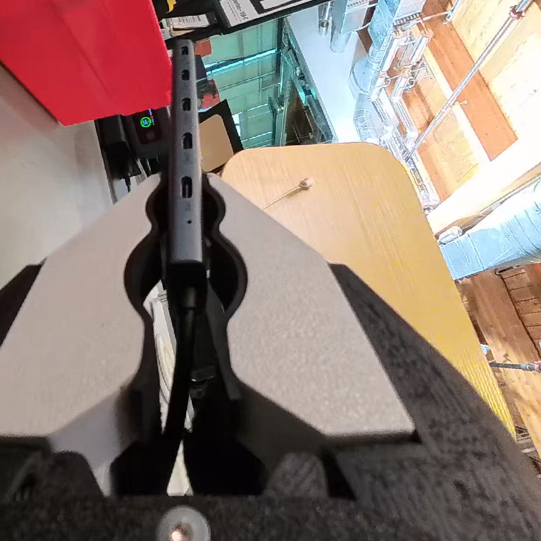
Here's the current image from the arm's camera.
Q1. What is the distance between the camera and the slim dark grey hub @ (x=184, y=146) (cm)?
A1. It's roughly 12.6 centimetres from the lens.

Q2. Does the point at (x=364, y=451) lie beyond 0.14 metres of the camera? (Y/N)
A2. N

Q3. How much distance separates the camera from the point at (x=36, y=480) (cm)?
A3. The point at (x=36, y=480) sits about 5.9 centimetres away.

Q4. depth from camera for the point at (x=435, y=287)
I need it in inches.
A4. That's 19.2 inches.

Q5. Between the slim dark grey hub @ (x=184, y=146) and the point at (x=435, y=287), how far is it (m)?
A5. The distance is about 0.409 metres.

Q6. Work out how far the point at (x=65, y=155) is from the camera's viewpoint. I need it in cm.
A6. Somewhere near 33.9 centimetres.

